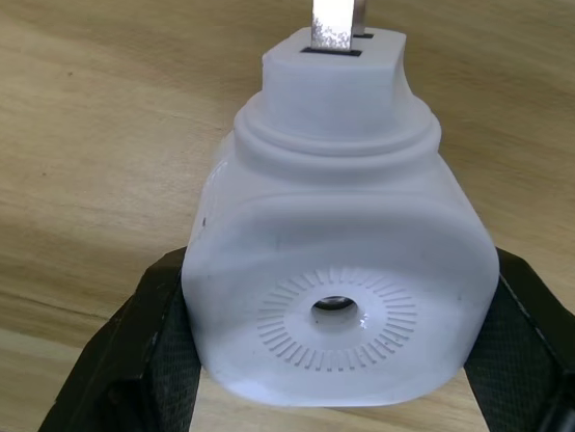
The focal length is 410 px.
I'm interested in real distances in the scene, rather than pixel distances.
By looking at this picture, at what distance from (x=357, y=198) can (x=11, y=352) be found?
15.0 cm

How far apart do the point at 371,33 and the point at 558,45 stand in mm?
49

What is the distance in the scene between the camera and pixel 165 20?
0.096 m

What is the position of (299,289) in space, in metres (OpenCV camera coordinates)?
(0.002, 0.013, 0.070)

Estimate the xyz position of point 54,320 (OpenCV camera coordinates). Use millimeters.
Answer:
(-80, 36, 139)

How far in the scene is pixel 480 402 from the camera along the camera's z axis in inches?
3.16

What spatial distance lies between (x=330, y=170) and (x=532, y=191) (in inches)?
2.84

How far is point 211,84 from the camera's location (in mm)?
102

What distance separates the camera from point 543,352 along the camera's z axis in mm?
60

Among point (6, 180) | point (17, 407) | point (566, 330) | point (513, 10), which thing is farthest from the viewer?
point (17, 407)

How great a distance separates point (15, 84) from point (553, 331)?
0.430 ft

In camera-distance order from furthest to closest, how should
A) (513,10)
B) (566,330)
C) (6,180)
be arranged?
(6,180) > (513,10) > (566,330)

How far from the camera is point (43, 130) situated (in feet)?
0.357

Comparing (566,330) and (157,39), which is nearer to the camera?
(566,330)

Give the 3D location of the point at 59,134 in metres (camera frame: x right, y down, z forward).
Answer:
(-0.062, -0.022, 0.109)

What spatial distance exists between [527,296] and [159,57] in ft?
0.313

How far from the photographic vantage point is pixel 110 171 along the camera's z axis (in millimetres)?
113

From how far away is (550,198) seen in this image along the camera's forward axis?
0.106 m

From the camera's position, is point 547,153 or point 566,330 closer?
point 566,330

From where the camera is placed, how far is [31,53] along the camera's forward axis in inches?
3.97

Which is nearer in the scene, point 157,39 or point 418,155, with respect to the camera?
point 418,155

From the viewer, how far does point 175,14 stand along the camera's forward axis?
0.312ft
